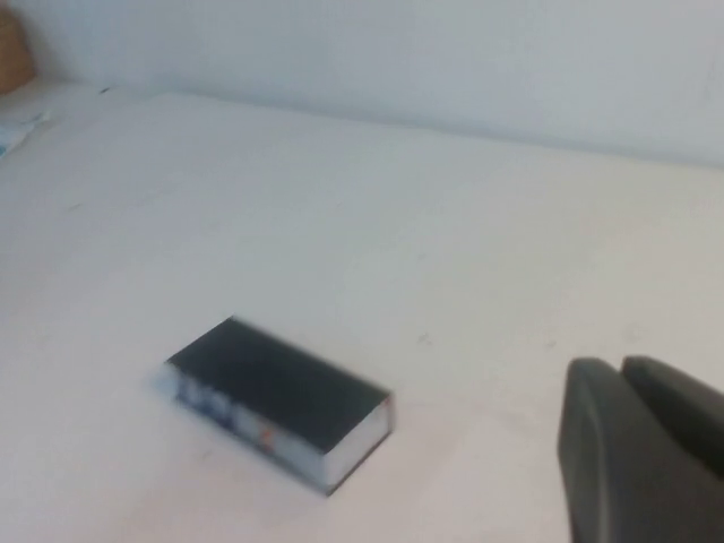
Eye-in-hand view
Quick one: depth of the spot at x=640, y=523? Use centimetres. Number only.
6.1
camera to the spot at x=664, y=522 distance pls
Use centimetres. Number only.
6.1
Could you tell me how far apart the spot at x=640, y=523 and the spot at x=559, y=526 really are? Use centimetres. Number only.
33.1
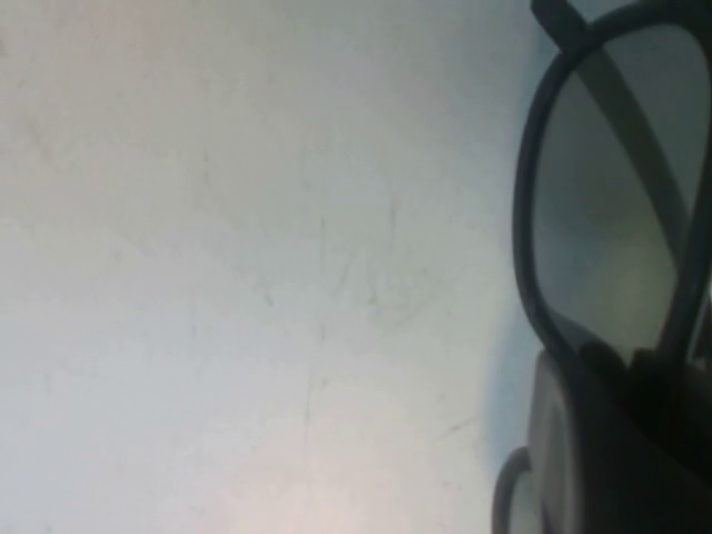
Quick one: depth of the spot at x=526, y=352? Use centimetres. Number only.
16.9
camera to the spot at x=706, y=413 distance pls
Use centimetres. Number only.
9.4
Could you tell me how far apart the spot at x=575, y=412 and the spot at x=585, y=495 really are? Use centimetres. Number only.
2.4
